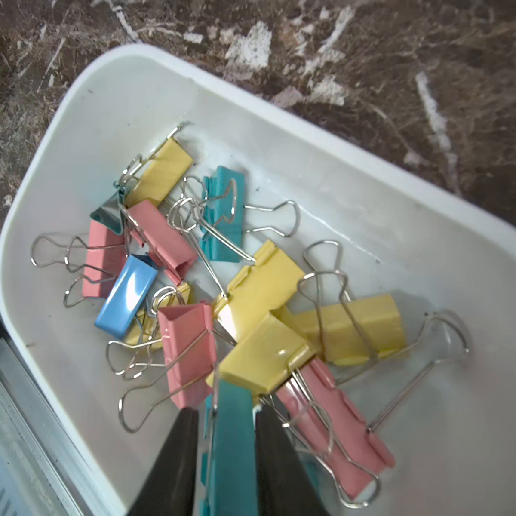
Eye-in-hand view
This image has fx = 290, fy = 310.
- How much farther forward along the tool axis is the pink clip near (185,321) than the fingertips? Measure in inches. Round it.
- Approx. 2 inches.
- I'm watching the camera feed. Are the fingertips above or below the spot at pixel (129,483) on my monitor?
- Above.
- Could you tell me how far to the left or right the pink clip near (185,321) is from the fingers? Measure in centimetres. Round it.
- 2 centimetres left.
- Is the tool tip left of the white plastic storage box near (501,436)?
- Yes.
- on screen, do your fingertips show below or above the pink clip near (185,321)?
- Below.
